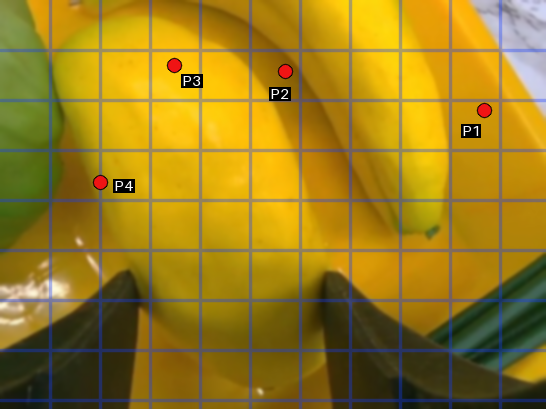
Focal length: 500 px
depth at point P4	0.126 meters.
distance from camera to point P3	0.120 meters.
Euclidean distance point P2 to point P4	0.117 meters.
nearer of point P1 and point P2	Point P1.
